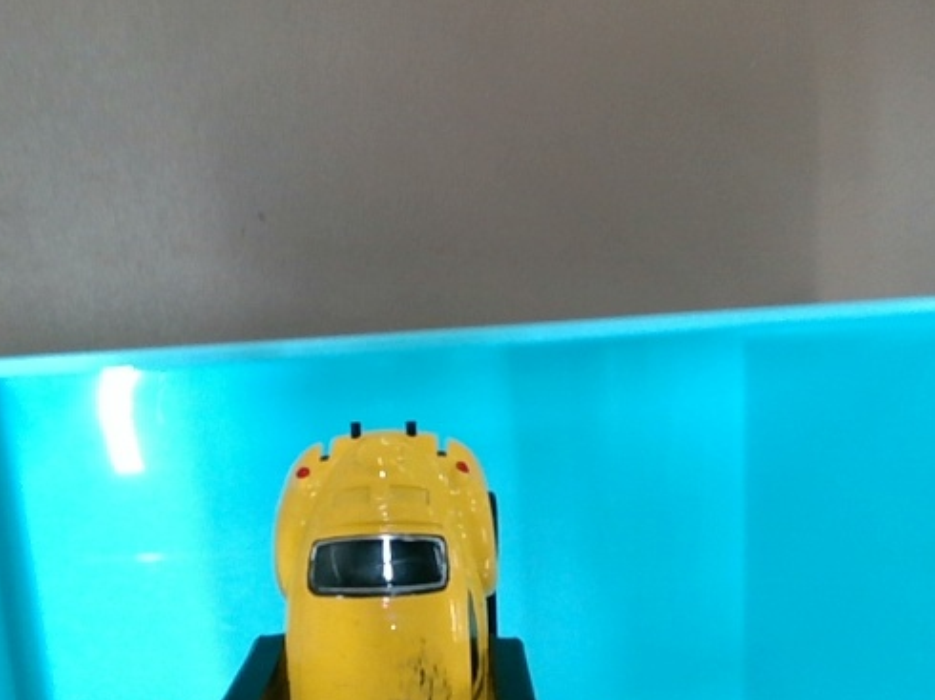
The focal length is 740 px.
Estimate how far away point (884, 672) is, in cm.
26.5
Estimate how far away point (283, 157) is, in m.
0.26
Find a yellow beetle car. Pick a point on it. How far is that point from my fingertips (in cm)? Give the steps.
Where the fingertips would meet: at (387, 676), depth ≈ 16.4 cm
Yellow beetle car: at (386, 514), depth ≈ 13.7 cm
Forward = object depth - fingertip depth = 13.7 - 16.4 = -2.7 cm
Right of the fingertips ≈ 0.2 cm
Down from the fingertips ≈ -4.1 cm
Total distance = sqrt(forward^2 + right^2 + down^2) = sqrt((-2.7)^2 + 0.2^2 + (-4.1)^2) = 4.9 cm
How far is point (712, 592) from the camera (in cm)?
31.9
